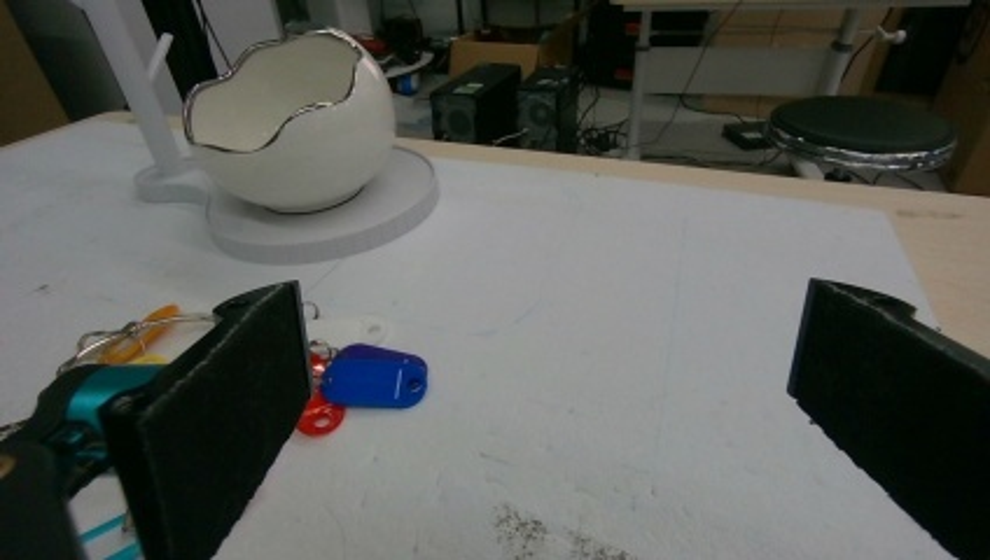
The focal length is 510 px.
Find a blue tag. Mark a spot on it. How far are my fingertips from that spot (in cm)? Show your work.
Where the fingertips would meet: at (534, 309), depth ≈ 11.2 cm
Blue tag: at (372, 376), depth ≈ 22.3 cm
Forward = object depth - fingertip depth = 22.3 - 11.2 = 11.1 cm
Right of the fingertips ≈ -6.3 cm
Down from the fingertips ≈ 3.6 cm
Distance = √(forward² + right² + down²) = √(11.1² + (-6.3)² + 3.6²) = 13.3 cm
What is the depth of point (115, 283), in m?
0.313
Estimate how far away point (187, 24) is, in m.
1.306
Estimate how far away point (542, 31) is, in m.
2.614
